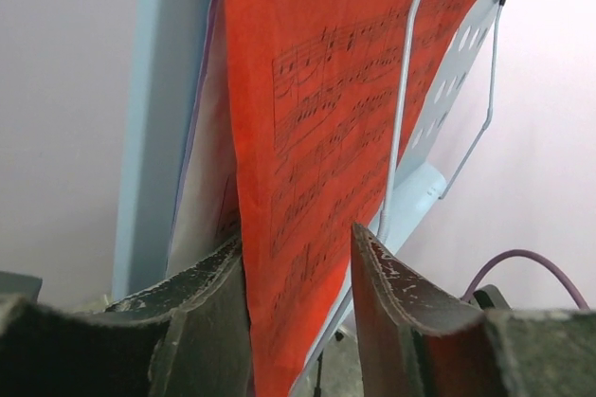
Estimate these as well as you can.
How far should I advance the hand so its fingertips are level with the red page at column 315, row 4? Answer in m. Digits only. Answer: 0.017
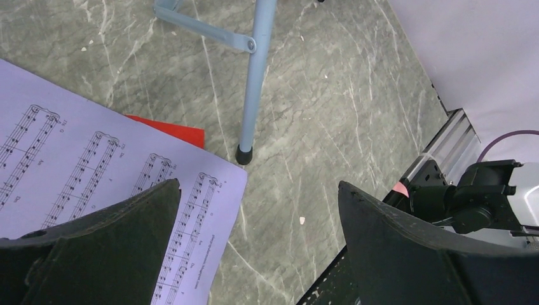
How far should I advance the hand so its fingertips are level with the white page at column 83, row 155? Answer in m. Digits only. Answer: 0.073
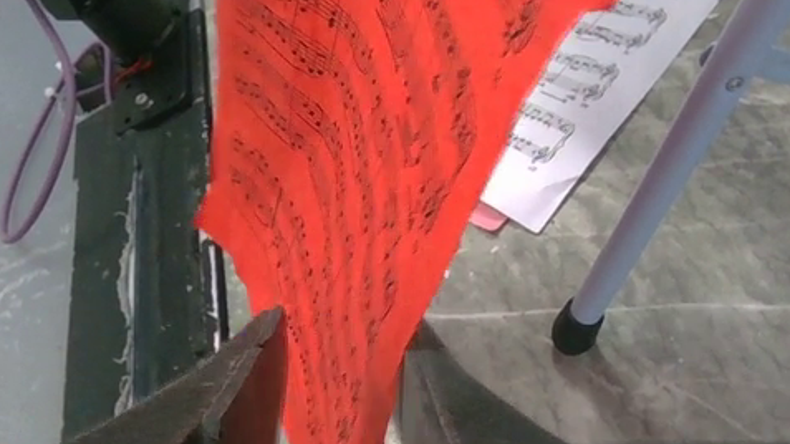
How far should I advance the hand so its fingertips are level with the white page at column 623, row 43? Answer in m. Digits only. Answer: 0.258
